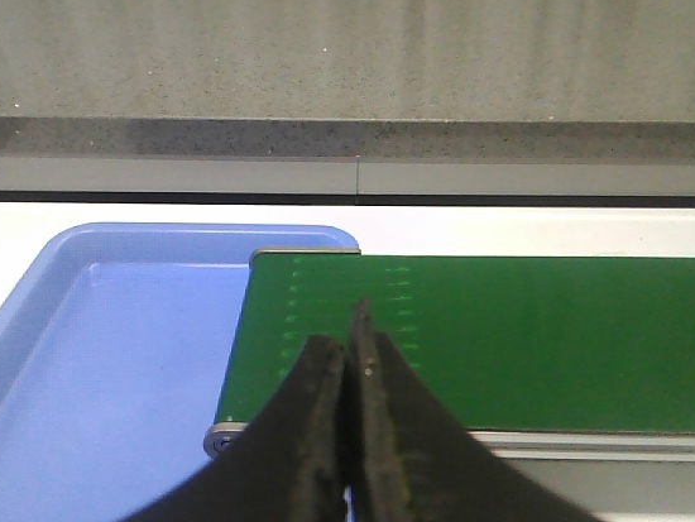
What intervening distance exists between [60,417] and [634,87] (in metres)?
0.58

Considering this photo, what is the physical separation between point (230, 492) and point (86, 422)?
382 mm

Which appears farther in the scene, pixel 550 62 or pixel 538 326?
pixel 550 62

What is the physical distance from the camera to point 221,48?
714mm

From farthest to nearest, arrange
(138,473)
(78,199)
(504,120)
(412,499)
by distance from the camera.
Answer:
(78,199) → (504,120) → (138,473) → (412,499)

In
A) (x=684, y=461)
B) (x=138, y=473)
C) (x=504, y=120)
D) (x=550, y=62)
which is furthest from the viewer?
(x=550, y=62)

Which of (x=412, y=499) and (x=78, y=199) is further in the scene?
(x=78, y=199)

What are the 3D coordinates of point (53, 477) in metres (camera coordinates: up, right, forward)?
(-0.128, -0.174, 0.376)

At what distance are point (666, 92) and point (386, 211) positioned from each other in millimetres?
296

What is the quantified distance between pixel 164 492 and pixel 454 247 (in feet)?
1.04

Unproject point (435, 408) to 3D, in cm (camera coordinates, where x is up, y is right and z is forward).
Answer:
(-2.0, 1.2, 8.7)

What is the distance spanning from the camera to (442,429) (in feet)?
0.27

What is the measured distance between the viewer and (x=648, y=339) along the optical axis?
14.81 inches

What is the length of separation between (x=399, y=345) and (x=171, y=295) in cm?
22.2

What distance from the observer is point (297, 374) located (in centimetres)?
10.1

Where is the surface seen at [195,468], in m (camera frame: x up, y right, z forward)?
(-0.124, -0.091, 0.379)

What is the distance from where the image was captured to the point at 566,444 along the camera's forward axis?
328mm

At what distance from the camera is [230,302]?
0.50m

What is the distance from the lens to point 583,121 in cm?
56.0

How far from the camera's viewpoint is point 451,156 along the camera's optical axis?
0.59 m

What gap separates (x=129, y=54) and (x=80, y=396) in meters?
0.43

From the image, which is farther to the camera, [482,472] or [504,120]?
[504,120]

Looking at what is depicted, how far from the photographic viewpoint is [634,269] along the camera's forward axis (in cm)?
42.8
